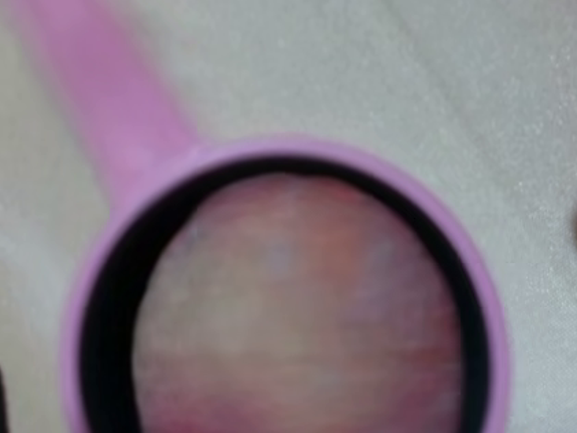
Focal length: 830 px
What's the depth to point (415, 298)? ~16.0 cm
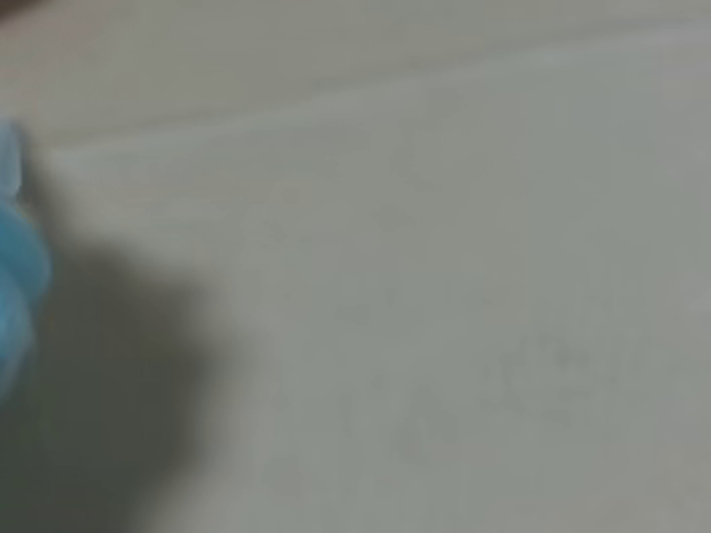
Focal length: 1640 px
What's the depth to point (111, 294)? ~48.4 cm
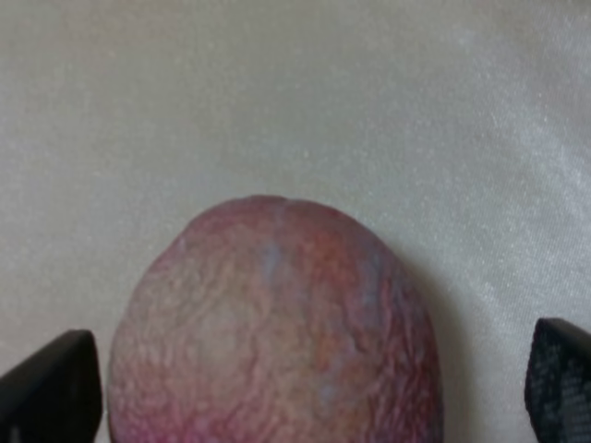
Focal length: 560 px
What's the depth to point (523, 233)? ~15.6 cm
